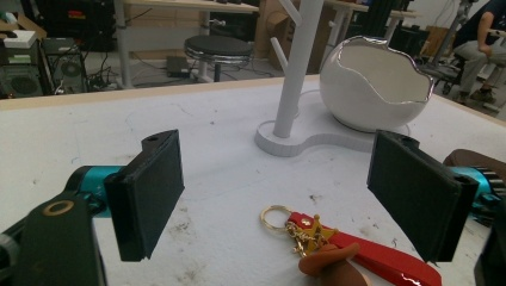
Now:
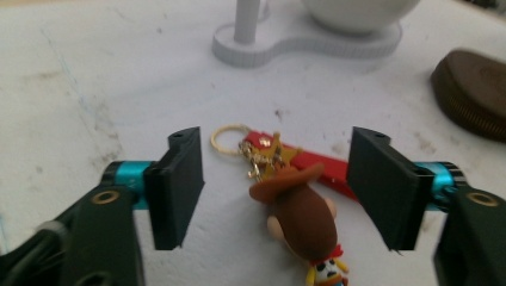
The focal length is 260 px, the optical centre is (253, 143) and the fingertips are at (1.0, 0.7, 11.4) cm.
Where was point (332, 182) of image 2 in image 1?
[366, 261]
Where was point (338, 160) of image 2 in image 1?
[369, 241]
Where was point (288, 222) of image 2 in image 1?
out of view
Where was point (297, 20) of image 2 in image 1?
[322, 120]
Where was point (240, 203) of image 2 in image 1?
[288, 274]
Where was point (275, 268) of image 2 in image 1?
out of view
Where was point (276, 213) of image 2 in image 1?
[323, 285]
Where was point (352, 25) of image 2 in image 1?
[368, 126]
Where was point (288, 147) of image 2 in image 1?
[326, 228]
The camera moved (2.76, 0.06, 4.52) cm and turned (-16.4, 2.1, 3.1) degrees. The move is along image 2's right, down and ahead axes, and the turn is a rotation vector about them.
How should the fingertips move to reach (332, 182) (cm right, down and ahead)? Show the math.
Same point in image 1: (366, 261)
Lens distortion: small
With the camera's turn undone = (366, 261) rotated by (16.4, -2.1, -3.1) degrees = (350, 173)
Parallax in x = 350 - 332 = 18 px
Pixels from centre = 350 - 253 = 97 px
Depth = (focal length * move right - pixels from centre * move ahead) / parallax = (260 * 2.76 - 97 * 4.52) / 18 = (717.6 - 438.44) / 18 = 279.16 / 18 = 15.5 cm
Right of the camera = (x - centre x) * depth / focal length = (332 - 253) * 15.5 / 260 = 4.7 cm
Down from the camera = (y - centre y) * depth / focal length = (182 - 143) * 15.5 / 260 = 2.3 cm
From the fingertips = (right, down, depth) - fingertips = (4.7, 2.3, 15.5) - (1.0, 0.7, 11.4) = (3.7, 1.6, 4.1) cm
Would closing now pinch that exact spot? no
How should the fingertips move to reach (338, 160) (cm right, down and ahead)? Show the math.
Same point in image 1: (369, 241)
Lens distortion: small, but the point shifts too little to triangulate reliably
Estimated depth: about 16.3 cm
Right of the camera = (x - centre x) * depth / focal length = (338 - 253) * 16.3 / 260 = 5.3 cm
Down from the camera = (y - centre y) * depth / focal length = (160 - 143) * 16.3 / 260 = 1.1 cm
From the fingertips = (right, down, depth) - fingertips = (5.3, 1.1, 16.3) - (1.0, 0.7, 11.4) = (4.3, 0.4, 4.9) cm
Would closing now pinch that exact spot? no
